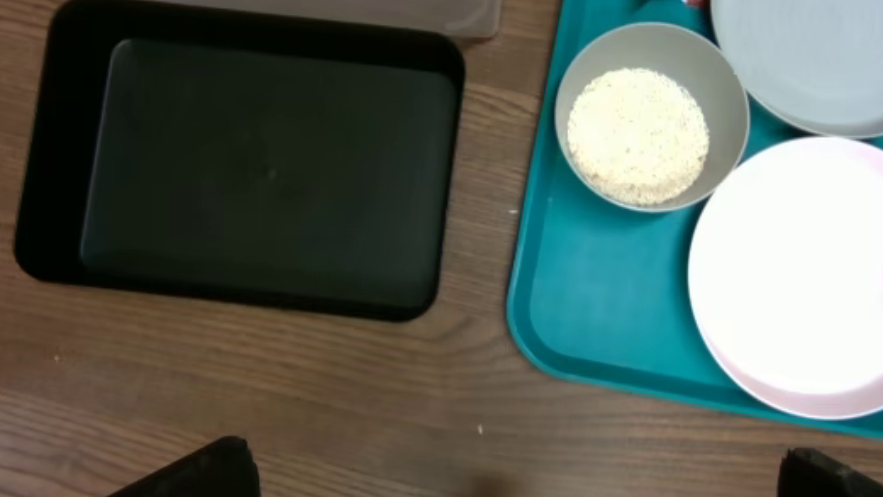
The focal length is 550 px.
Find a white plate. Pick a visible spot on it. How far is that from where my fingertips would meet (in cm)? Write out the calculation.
Where the fingertips would meet: pixel (513, 467), depth: about 9.5 cm
White plate: pixel (816, 341), depth: about 37.6 cm
Ahead = object depth - fingertip depth = 37.6 - 9.5 = 28.1 cm
Right of the fingertips: about 20.5 cm
Down from the fingertips: about 1.4 cm
Distance = sqrt(ahead^2 + right^2 + down^2) = sqrt(28.1^2 + 20.5^2 + 1.4^2) = 34.8 cm
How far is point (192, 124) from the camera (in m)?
0.387
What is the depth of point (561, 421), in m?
0.377
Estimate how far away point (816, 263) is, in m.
0.379
